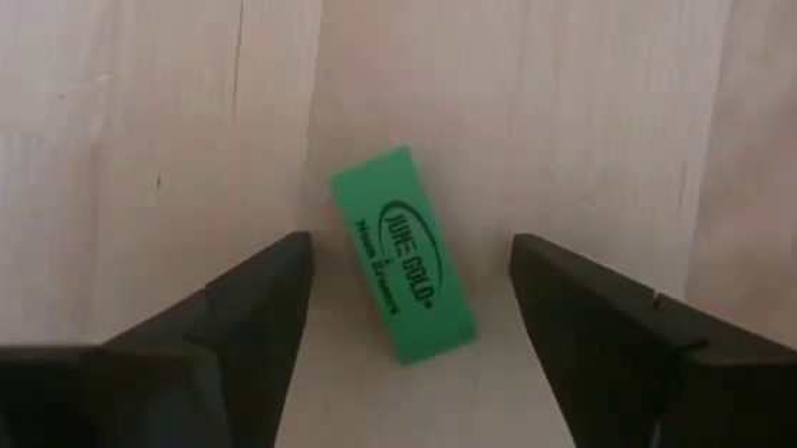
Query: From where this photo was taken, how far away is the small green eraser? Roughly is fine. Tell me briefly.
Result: Roughly 0.09 metres.
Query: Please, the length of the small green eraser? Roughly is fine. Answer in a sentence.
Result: I'd put the small green eraser at 0.04 metres.
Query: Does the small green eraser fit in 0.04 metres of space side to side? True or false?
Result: True.
